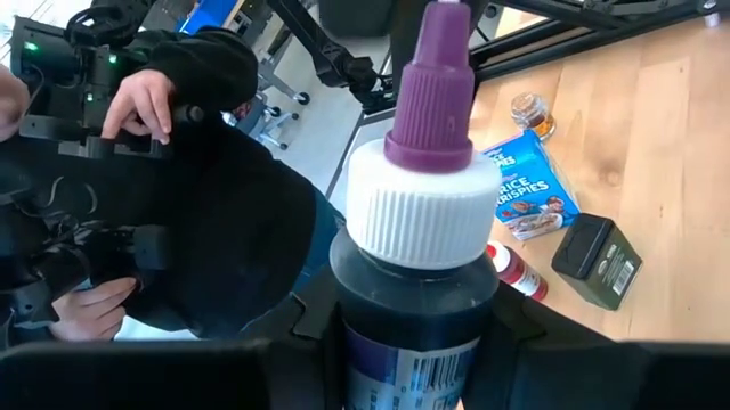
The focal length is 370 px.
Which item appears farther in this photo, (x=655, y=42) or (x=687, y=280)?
(x=655, y=42)

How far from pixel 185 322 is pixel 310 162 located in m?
2.439

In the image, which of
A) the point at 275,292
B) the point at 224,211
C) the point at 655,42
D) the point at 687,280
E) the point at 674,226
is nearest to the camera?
the point at 687,280

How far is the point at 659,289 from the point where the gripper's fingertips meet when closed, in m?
0.331

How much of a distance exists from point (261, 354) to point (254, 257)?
1.967 feet

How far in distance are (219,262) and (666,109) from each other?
61.4cm

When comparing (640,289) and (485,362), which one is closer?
(485,362)

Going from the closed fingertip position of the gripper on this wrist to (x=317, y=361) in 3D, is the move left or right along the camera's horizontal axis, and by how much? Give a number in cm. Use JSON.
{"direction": "left", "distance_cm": 1.8}

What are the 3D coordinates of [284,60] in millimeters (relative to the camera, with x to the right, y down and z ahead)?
(-937, -1686, 4395)

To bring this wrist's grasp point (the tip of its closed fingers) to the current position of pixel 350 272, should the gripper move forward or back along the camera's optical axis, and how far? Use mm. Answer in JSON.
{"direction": "back", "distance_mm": 44}

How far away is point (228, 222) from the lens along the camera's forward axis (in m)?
0.588

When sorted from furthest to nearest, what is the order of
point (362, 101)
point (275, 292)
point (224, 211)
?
point (362, 101), point (275, 292), point (224, 211)

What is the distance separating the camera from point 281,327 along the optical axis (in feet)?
0.203

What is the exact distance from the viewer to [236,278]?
59.3 centimetres

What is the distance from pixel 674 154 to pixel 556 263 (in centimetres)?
18.5

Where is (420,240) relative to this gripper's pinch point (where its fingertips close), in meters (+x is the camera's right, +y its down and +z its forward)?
(-0.002, -0.012, -0.051)

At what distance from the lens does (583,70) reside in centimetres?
49.6

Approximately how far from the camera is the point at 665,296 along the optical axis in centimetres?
31.5

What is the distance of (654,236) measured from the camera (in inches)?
13.48

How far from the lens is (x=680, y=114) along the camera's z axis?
38.0 cm

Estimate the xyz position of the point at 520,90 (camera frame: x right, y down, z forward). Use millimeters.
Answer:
(239, -170, 559)

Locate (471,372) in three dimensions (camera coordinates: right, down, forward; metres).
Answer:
(0.023, 0.037, 0.079)

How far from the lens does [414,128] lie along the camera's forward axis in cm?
5.7

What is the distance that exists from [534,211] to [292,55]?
4493 millimetres

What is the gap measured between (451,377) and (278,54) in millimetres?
4345

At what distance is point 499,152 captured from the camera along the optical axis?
352 mm

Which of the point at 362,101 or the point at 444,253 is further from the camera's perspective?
the point at 362,101
